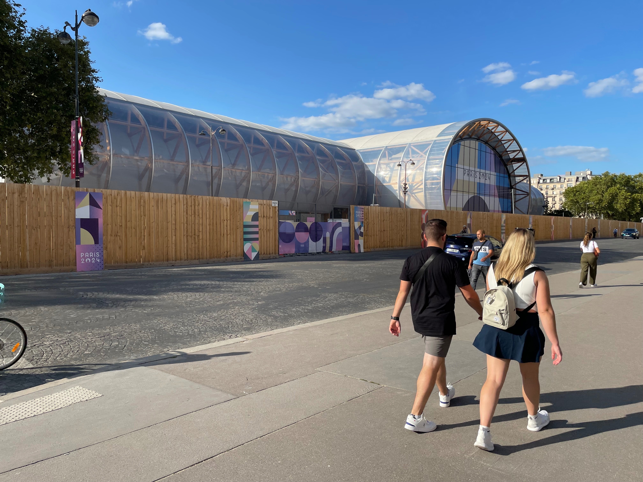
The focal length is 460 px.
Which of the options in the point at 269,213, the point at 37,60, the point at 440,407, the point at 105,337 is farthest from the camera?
the point at 269,213

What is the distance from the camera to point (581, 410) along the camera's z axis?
412 cm

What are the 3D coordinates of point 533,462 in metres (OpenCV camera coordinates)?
(1.47, 1.54, 3.22)

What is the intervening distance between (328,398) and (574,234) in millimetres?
66491

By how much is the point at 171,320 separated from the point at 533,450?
242 inches

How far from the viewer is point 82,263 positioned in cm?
1617

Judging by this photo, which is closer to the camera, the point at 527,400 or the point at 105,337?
the point at 527,400

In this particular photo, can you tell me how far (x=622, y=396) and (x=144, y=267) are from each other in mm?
16476

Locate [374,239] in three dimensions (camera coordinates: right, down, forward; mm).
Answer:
(3345, -125, 29156)

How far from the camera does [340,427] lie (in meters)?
3.76

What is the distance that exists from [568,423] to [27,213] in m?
16.3

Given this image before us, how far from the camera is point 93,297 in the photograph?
33.7 ft

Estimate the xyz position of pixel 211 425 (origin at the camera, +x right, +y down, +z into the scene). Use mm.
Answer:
(-897, 1500, 3789)

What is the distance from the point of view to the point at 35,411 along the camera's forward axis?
4113 millimetres

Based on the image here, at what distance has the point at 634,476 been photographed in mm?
3014

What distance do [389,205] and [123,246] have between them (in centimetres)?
3328

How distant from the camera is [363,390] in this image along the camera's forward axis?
460cm

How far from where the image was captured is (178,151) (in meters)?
31.3

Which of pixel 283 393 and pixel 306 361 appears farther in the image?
pixel 306 361

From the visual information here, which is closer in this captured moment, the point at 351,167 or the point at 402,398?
the point at 402,398

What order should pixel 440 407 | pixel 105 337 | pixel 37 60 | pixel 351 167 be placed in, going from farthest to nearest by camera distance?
pixel 351 167, pixel 37 60, pixel 105 337, pixel 440 407

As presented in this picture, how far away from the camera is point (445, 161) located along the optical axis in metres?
46.0

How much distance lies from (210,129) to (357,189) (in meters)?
17.5
